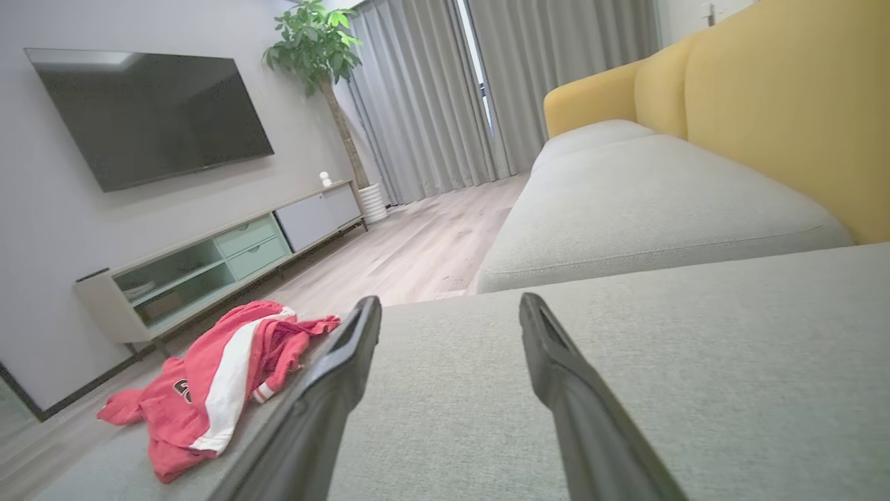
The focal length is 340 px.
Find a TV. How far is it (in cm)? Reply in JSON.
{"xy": [146, 104], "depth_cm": 190.7}
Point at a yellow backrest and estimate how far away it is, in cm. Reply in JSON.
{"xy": [765, 104], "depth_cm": 67.5}
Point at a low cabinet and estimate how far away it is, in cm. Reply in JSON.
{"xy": [208, 272], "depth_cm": 205.5}
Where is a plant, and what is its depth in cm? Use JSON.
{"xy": [313, 35], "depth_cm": 270.3}
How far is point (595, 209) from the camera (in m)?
0.661
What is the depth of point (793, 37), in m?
0.555
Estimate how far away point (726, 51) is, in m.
0.844
